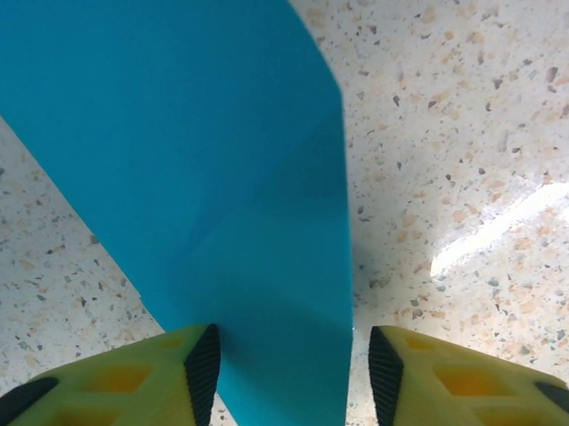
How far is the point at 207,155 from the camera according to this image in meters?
0.100

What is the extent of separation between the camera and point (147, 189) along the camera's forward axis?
0.105m

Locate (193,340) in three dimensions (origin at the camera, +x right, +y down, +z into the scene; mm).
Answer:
(-20, 28, 79)

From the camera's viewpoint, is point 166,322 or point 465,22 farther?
point 166,322

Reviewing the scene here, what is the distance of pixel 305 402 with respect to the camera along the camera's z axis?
0.359 ft

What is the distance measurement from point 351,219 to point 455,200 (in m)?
0.029

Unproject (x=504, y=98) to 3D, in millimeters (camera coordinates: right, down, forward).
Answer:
(56, -29, 90)

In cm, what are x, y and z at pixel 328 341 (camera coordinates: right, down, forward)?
(1.3, 3.8, 10.6)

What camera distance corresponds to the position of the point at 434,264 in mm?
101

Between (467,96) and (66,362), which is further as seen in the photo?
(66,362)

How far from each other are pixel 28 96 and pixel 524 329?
0.522 feet

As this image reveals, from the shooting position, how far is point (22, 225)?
11.6 cm

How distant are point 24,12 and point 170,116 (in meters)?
0.049

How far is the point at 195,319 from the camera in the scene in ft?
0.366

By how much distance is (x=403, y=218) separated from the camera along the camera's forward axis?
0.099 m

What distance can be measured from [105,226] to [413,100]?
3.82 inches

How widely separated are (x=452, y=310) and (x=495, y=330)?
0.55 inches

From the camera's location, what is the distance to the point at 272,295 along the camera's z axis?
0.105 m

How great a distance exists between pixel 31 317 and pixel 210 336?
0.259ft

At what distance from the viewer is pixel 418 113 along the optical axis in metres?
0.093
